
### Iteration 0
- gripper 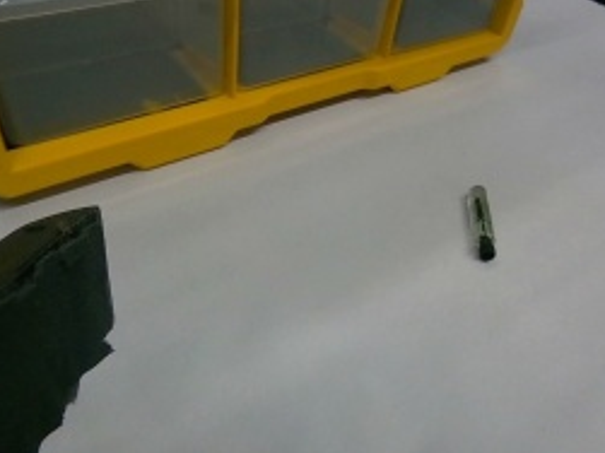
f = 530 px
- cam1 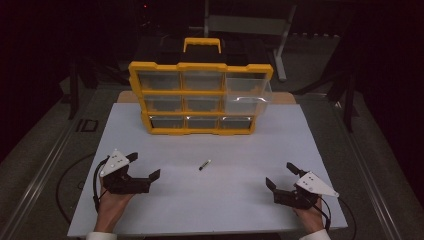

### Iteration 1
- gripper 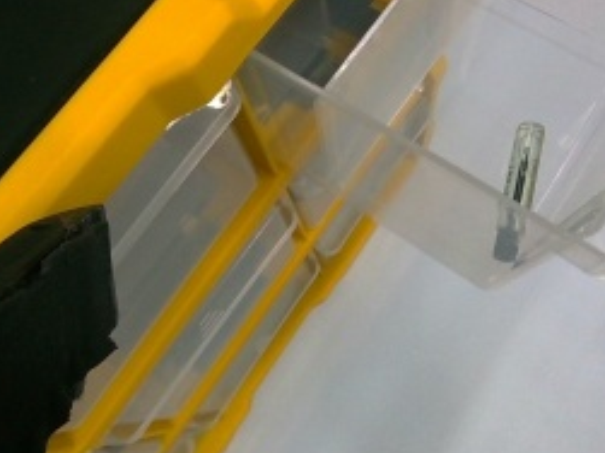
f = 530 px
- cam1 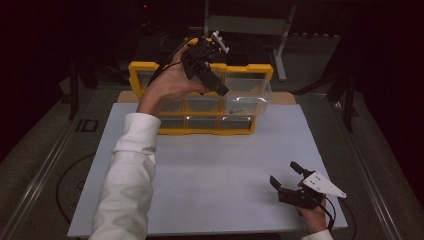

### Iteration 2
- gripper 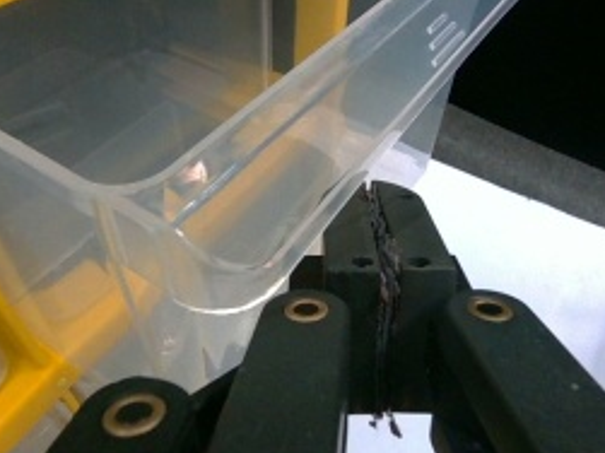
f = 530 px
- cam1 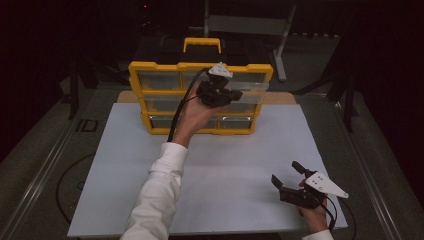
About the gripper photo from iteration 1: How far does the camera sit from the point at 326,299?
about 403 millimetres
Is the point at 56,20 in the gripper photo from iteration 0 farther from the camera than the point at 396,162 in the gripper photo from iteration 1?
yes
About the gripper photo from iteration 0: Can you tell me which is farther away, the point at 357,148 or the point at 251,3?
the point at 357,148
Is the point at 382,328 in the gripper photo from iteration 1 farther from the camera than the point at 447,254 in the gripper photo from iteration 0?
yes
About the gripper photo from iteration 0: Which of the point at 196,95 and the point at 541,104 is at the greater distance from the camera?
the point at 541,104
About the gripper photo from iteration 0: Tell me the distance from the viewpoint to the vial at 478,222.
about 278 millimetres
